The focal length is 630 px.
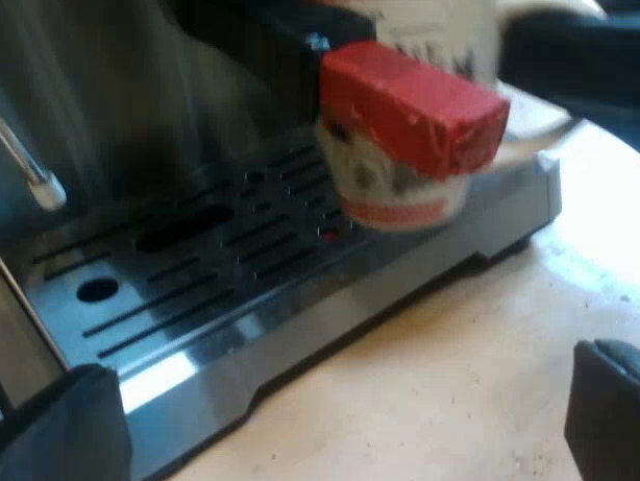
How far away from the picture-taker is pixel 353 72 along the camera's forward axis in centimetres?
15.5

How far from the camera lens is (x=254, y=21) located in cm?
17.7

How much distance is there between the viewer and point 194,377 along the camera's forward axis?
258 mm

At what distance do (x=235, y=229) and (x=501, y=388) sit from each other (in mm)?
156

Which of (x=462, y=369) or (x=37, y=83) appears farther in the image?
(x=462, y=369)

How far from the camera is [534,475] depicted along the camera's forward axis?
10.85 inches

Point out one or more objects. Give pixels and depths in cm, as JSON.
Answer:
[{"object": "thin steam wand", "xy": [24, 163], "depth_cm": 29.2}, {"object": "mug", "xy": [399, 199], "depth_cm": 21.8}]

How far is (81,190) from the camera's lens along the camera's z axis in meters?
0.329

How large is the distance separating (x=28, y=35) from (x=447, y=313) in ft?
0.810

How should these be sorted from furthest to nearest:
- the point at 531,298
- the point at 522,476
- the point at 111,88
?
the point at 531,298 → the point at 111,88 → the point at 522,476

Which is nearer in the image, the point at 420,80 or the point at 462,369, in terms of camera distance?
the point at 420,80

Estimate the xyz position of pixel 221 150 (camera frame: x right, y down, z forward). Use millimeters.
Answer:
(-58, -53, 377)

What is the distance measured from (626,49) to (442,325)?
183mm

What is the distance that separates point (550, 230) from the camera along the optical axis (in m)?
0.407

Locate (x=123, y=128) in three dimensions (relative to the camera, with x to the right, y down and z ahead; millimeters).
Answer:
(-101, -57, 329)

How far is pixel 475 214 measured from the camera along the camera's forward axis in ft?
1.129

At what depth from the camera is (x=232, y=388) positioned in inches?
10.81

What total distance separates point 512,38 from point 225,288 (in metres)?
0.159
